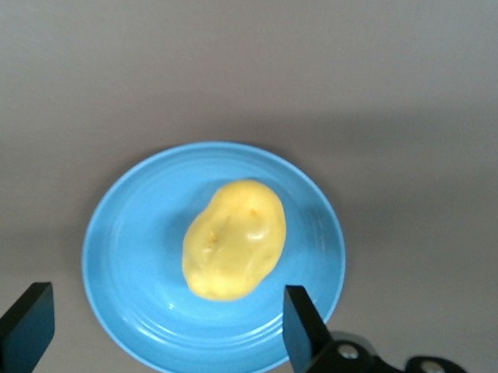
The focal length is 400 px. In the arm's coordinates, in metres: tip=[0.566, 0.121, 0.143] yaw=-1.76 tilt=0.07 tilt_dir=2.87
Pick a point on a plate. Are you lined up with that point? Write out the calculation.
Plate: at (188, 336)
Going straight down, the gripper lands at: (183, 194)
Error right in the image ≈ 0.001 m
Error up in the image ≈ -0.126 m
Image right, in the arm's axes = (cos(yaw), sin(yaw)) = (cos(-1.76), sin(-1.76)) = (-0.188, -0.982)
Image up, in the arm's axes = (-sin(yaw), cos(yaw)) = (0.982, -0.188)
Move = error right × image right + error up × image up = 0.001 × (-0.188, -0.982) + (-0.126) × (0.982, -0.188) = (-0.124, 0.023) m
Goal = tip + move = (0.566, 0.121) + (-0.124, 0.023) = (0.442, 0.144) m
Distance to move = √((-0.124)² + 0.023²) = 0.126 m
Lined up (within 0.02 m)? 0.126 ≥ 0.02, so no
